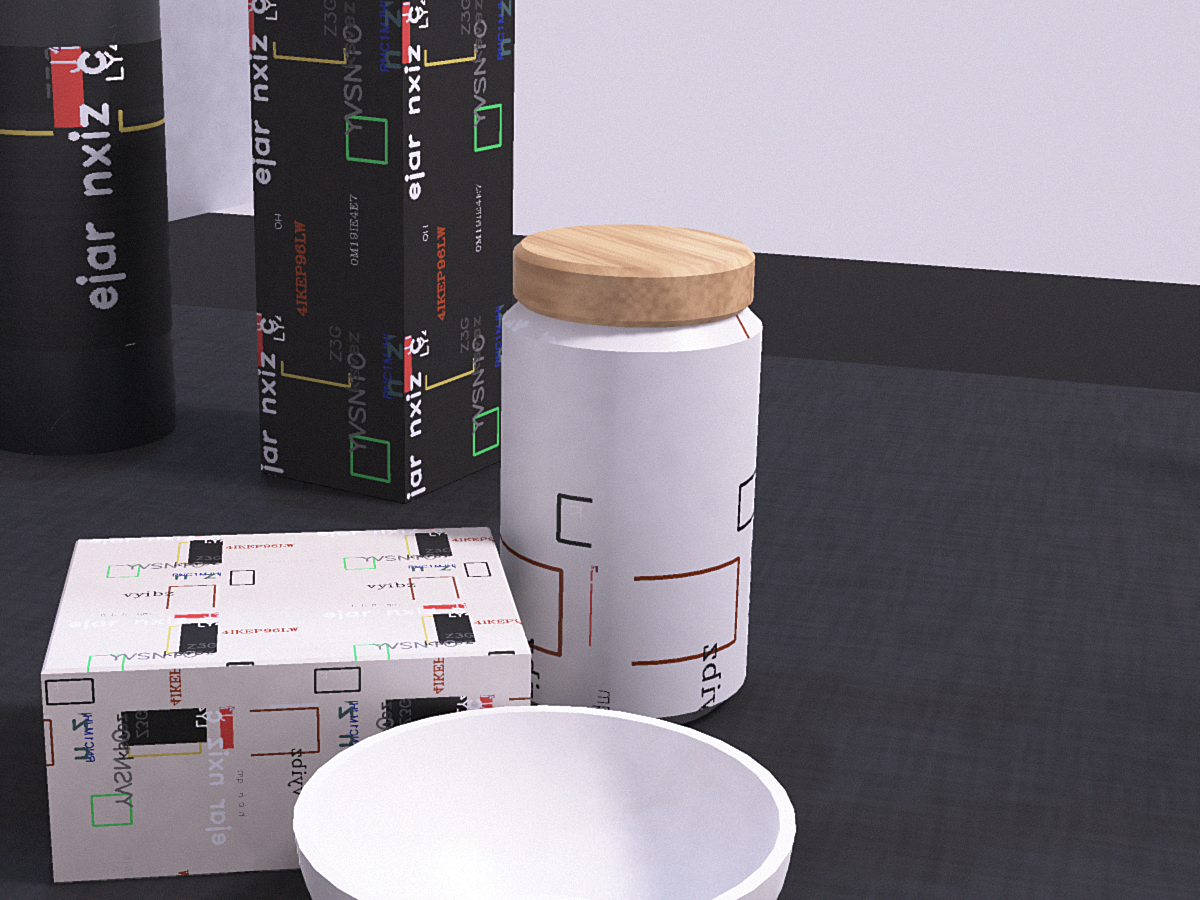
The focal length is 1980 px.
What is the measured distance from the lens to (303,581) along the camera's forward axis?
0.476 meters

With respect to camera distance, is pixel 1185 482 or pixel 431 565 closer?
pixel 431 565

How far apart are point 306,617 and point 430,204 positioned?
0.254 metres

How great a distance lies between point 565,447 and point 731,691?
0.084m

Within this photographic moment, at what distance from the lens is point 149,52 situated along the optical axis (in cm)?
72.4

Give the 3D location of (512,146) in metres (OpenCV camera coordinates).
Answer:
(-0.032, -0.109, 0.715)

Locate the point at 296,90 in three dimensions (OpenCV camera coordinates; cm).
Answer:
(-10.3, -12.2, 67.4)

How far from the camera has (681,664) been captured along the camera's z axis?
1.678ft

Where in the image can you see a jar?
(631, 465)

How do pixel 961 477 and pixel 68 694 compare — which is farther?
pixel 961 477

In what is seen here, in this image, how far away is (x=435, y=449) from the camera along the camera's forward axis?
2.310ft

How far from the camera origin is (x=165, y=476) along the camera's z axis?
2.357 feet

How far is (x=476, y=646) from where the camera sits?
440mm

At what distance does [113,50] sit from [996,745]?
15.81 inches

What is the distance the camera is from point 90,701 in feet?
1.395

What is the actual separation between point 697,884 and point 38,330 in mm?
405

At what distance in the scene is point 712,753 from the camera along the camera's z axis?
0.424 m
